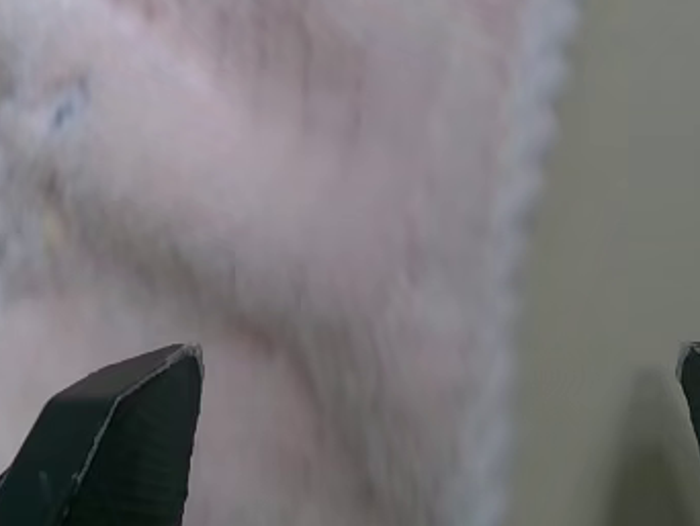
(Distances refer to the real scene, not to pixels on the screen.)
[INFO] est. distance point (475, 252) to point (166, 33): 8 cm
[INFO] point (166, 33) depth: 16 cm
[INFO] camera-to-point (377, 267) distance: 12 cm
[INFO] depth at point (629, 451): 10 cm
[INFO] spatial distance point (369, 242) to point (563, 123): 3 cm
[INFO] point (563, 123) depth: 12 cm
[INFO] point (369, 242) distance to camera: 12 cm
